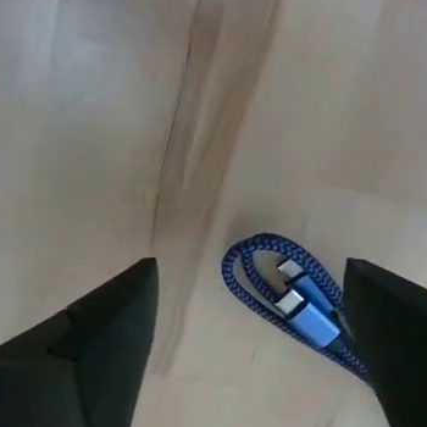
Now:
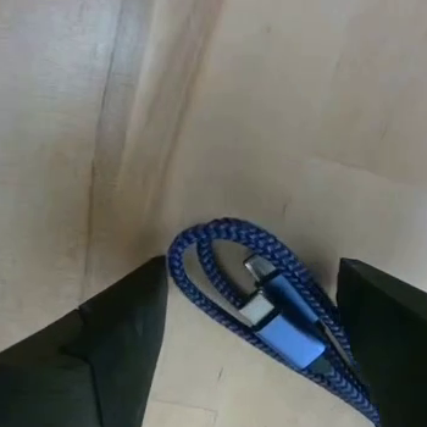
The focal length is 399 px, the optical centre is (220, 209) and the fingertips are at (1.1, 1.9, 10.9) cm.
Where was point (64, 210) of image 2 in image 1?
[132, 230]
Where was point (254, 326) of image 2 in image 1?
[286, 316]
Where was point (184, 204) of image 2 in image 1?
[230, 222]
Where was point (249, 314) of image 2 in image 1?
[282, 306]
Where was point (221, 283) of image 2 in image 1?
[259, 284]
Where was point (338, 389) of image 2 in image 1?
[348, 363]
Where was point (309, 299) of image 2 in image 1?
[328, 293]
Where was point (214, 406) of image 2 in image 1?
[246, 382]
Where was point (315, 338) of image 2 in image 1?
[333, 323]
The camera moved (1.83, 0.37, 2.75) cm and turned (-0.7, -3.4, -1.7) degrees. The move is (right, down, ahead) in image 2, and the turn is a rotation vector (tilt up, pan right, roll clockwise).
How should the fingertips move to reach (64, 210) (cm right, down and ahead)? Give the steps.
In image 1: (132, 230)
Lens distortion: small
With the camera's turn undone = (132, 230) rotated by (0.7, 3.4, 1.7) degrees = (156, 223)
Shift in x = 156 - 64 = 92 px
Pixels from centre = 156 - 220 = -64 px
Depth = (focal length * move right - pixels from centre * move ahead) / shift = (399 * 1.83 - (-64) * 2.75) / 92 = (730.17 - (-176)) / 92 = 906.17 / 92 = 9.8 cm
Right of the camera = (x - centre x) * depth / focal length = (64 - 220) * 9.8 / 399 = -3.8 cm
Down from the camera = (y - centre y) * depth / focal length = (210 - 209) * 9.8 / 399 = 0.0 cm
Offset = (right, down, depth) - fingertips = (-3.8, 0.0, 9.8) - (1.1, 1.9, 10.9) = (-4.9, -1.9, -1.1) cm
Between the fingers? no
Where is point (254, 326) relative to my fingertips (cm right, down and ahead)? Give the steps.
In image 1: (286, 316)
Lens distortion: small
With the camera's turn undone = (286, 316) rotated by (0.7, 3.4, 1.7) degrees = (307, 314)
Shift in x = 307 - 254 = 53 px
Pixels from centre = 307 - 220 = 87 px
Depth = (focal length * move right - pixels from centre * move ahead) / shift = (399 * 1.83 - 87 * 2.75) / 53 = (730.17 - 239.25) / 53 = 490.92 / 53 = 9.3 cm
Right of the camera = (x - centre x) * depth / focal length = (254 - 220) * 9.3 / 399 = 0.8 cm
Down from the camera = (y - centre y) * depth / focal length = (326 - 209) * 9.3 / 399 = 2.7 cm
Offset = (right, down, depth) - fingertips = (0.8, 2.7, 9.3) - (1.1, 1.9, 10.9) = (-0.3, 0.8, -1.6) cm
Between the fingers? yes
